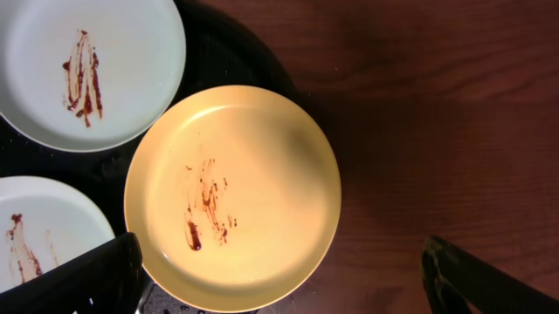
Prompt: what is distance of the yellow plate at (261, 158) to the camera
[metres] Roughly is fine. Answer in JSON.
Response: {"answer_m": 0.26}

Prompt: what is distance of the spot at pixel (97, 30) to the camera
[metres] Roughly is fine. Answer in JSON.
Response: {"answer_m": 0.28}

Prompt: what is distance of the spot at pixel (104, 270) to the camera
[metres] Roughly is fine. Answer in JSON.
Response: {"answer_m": 0.08}

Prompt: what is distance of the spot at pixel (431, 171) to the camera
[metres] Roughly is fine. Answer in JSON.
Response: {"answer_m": 0.27}

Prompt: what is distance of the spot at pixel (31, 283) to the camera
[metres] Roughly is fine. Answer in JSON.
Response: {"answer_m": 0.06}

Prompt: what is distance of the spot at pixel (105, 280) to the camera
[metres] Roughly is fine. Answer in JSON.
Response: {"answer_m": 0.08}

